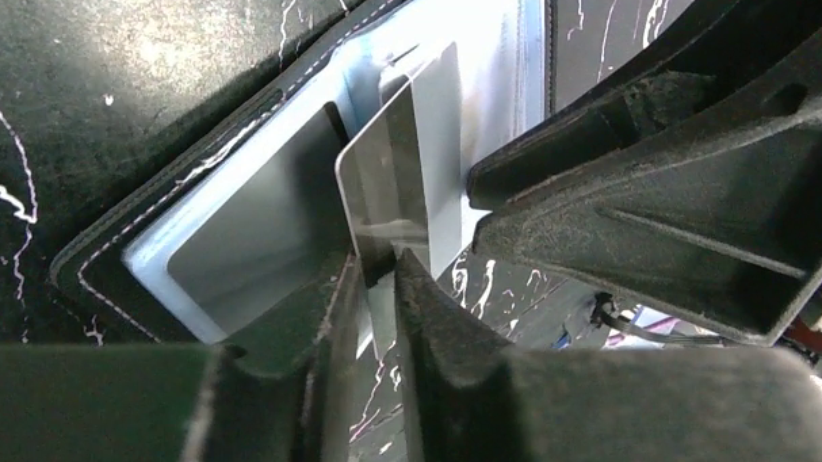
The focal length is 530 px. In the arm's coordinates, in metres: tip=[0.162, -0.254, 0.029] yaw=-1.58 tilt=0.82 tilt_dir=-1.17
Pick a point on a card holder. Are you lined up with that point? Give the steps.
Card holder: at (92, 274)
Where the gripper would land if lowered straight down: (376, 256)
Offset right in the image: about -0.065 m
Offset up in the image: about 0.023 m, ignoring height (the point only appears below the landing spot because of the viewpoint)
Image right, in the arm's axes = (cos(yaw), sin(yaw)) = (cos(-1.58), sin(-1.58)) = (-0.009, -1.000)
Image up, in the arm's axes = (-sin(yaw), cos(yaw)) = (1.000, -0.009)
Move = offset right * image right + offset up * image up = -0.065 * (-0.009, -1.000) + 0.023 * (1.000, -0.009) = (0.024, 0.065) m
Goal = tip + move = (0.162, -0.254) + (0.024, 0.065) = (0.186, -0.189) m
Distance to move = sqrt(0.024^2 + 0.065^2) = 0.069 m
Lined up (within 0.02 m)? 0.069 >= 0.02, so no
